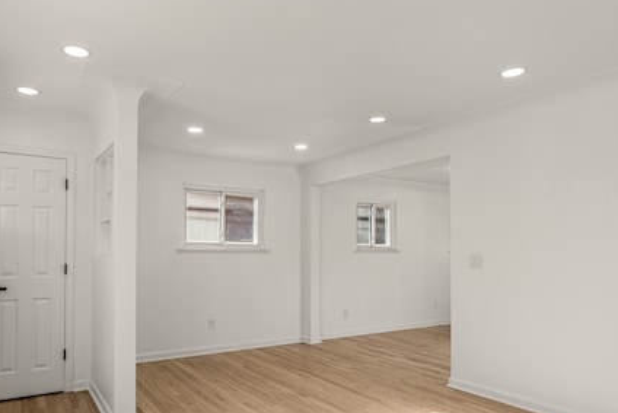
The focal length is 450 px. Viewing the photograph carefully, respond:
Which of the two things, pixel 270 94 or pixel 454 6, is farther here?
pixel 270 94

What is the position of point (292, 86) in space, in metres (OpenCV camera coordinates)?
(-0.13, -0.87, 3.38)

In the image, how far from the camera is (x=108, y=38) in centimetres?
255

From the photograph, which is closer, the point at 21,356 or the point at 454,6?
the point at 454,6

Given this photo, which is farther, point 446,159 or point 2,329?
point 446,159

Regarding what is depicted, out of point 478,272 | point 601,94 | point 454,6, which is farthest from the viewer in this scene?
point 478,272

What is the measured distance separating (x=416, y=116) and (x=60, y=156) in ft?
10.4

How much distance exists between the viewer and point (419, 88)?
136 inches

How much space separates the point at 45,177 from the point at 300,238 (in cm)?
342

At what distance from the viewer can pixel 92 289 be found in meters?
3.85

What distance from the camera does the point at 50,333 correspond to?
3.65 meters

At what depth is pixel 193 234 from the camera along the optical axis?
5461 millimetres

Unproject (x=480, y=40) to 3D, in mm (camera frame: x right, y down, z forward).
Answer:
(963, -932, 2720)

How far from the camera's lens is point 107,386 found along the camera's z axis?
3.14 meters

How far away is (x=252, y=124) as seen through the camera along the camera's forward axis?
4.32 metres

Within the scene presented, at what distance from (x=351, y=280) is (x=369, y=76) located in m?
3.96

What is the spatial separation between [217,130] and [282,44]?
1.96 m

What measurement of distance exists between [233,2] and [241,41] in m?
0.42

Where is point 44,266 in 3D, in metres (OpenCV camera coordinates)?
(-2.30, 0.52, 3.68)

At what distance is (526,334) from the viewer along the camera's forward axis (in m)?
3.63

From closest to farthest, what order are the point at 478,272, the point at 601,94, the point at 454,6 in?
the point at 454,6
the point at 601,94
the point at 478,272

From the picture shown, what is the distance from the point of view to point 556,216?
3.54m

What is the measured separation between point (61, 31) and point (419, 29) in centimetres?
196
